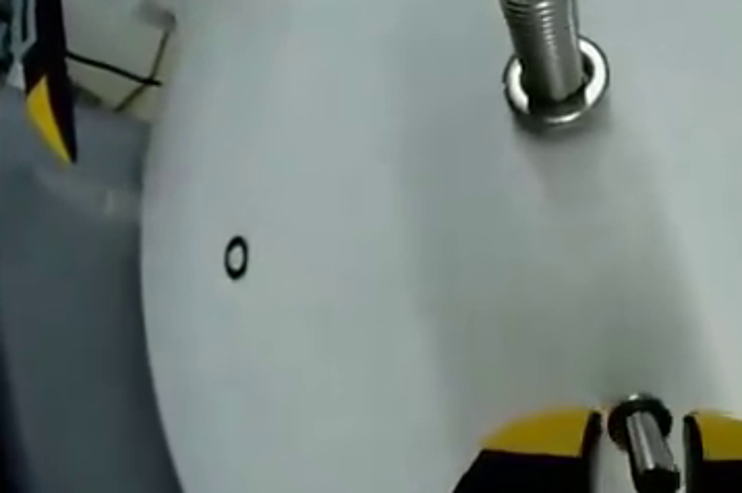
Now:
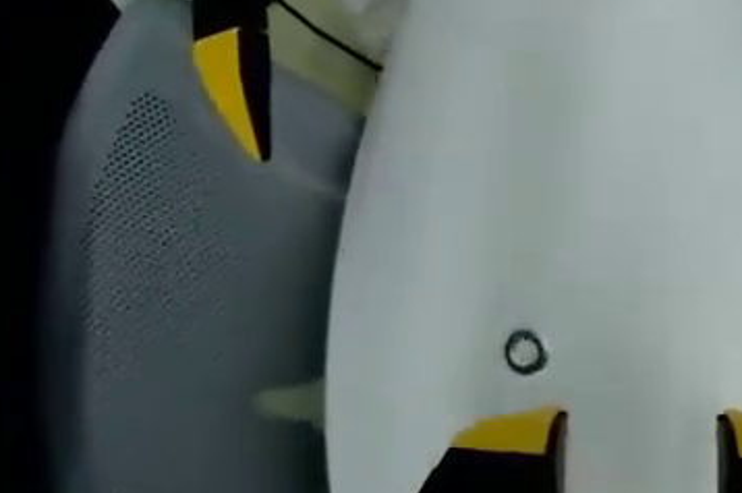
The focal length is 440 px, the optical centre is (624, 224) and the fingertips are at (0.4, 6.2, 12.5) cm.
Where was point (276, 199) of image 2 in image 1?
[93, 214]
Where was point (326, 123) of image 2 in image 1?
[119, 134]
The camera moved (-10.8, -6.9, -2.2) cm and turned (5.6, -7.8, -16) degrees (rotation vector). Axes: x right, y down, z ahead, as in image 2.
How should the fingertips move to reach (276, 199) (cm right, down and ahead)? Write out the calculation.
In image 1: (93, 214)
Lens distortion: too large to triangulate
Depth by eye ≈ 17.4 cm
Right of the camera ≈ -17.8 cm
Down from the camera ≈ -1.3 cm
From the fingertips = (right, down, depth) − fingertips = (-17.8, -1.3, 17.4) − (0.4, 6.2, 12.5) = (-18.2, -7.5, 4.9) cm
Would the fingertips close on that exact spot? no
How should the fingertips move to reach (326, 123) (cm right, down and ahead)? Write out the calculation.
In image 1: (119, 134)
Lens distortion: too large to triangulate
Depth by eye ≈ 20.2 cm
Right of the camera ≈ -16.8 cm
Down from the camera ≈ -5.7 cm
From the fingertips = (right, down, depth) − fingertips = (-16.8, -5.7, 20.2) − (0.4, 6.2, 12.5) = (-17.2, -11.9, 7.7) cm
Would the fingertips close on that exact spot? no
